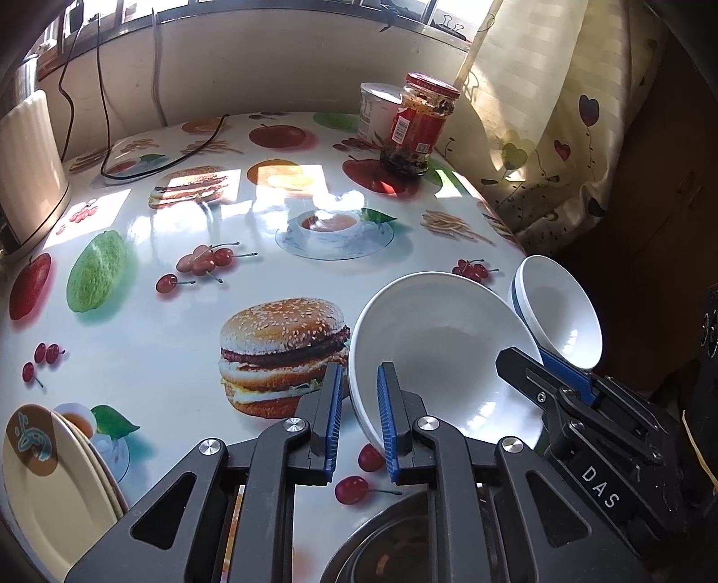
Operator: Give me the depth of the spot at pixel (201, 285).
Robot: 18.3 centimeters.
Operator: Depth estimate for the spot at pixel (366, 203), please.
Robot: 27.7 centimeters.
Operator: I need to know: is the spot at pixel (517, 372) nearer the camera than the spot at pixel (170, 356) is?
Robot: Yep.
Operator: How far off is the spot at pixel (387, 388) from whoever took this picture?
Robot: 9.7 centimeters.
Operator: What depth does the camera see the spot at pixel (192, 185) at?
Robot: 23.9 centimeters.
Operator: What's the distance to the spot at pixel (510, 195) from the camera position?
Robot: 43.6 centimeters.
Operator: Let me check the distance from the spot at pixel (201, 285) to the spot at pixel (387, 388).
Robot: 16.0 centimeters.
